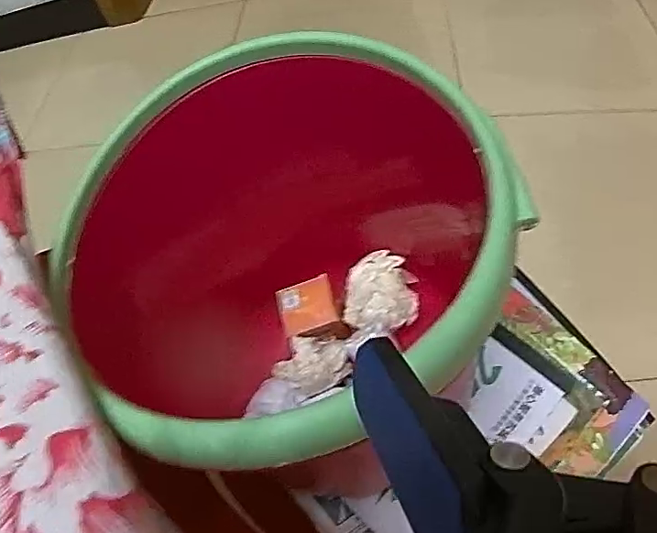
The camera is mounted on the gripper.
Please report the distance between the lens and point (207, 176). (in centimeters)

37.7 cm.

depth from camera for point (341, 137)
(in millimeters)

372 mm.

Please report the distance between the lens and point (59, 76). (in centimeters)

131.7 cm.

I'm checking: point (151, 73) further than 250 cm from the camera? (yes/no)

No.

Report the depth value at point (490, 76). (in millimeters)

1041 mm.

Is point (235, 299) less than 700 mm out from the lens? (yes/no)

Yes.

